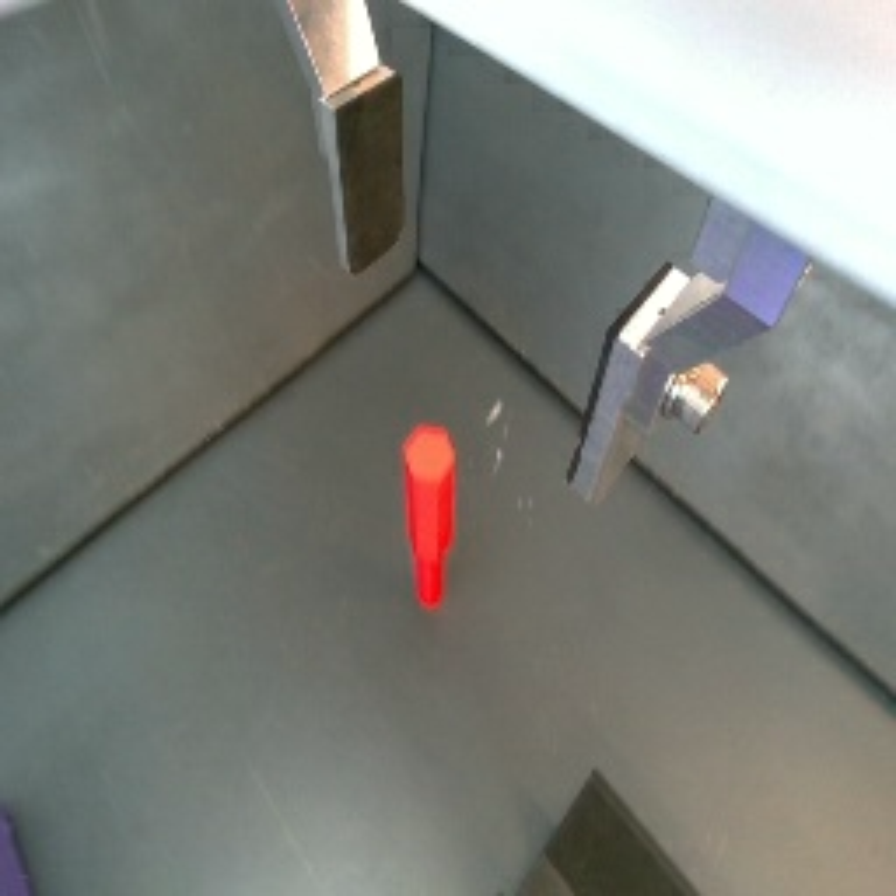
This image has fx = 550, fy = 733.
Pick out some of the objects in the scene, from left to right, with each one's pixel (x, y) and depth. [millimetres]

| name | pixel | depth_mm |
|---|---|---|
| red plastic peg | [428, 456] | 238 |
| purple object | [761, 271] | 90 |

